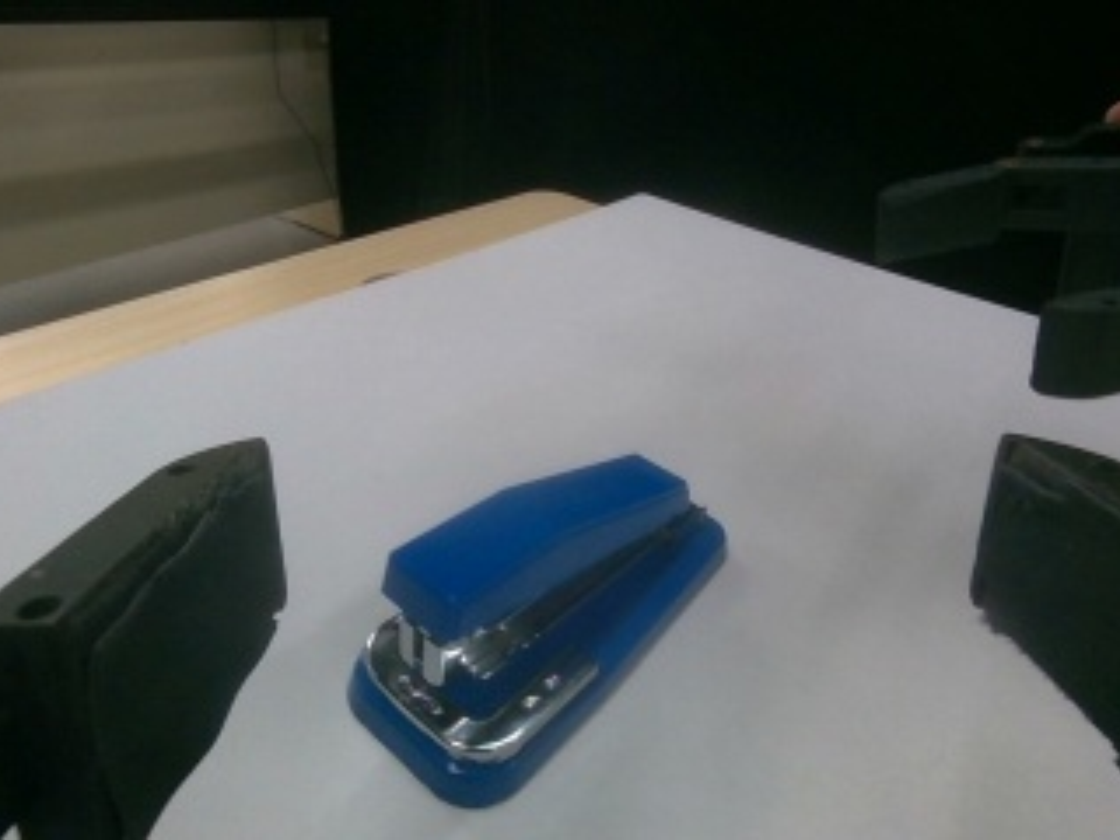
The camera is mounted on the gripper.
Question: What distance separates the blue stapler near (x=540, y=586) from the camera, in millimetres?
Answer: ~195 mm

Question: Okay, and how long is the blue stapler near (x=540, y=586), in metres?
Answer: ~0.113 m

